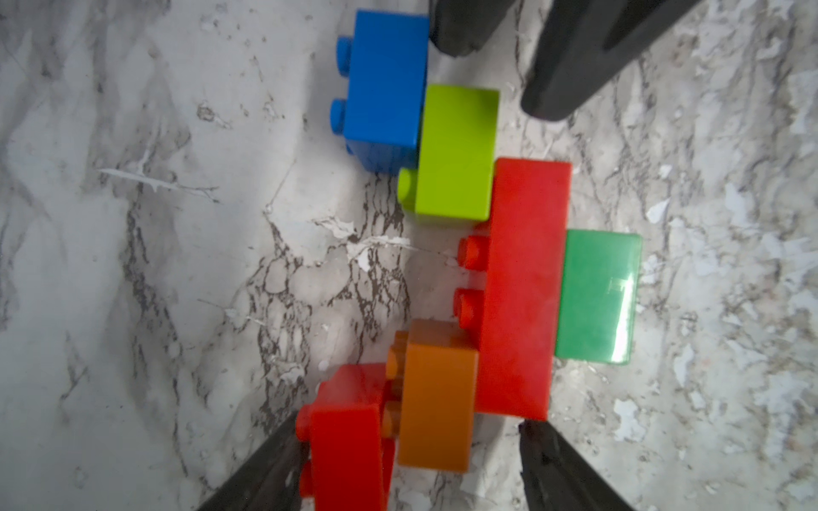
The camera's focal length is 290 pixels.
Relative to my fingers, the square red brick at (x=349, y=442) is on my left.
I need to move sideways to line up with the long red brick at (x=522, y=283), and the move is 0.030 meters right.
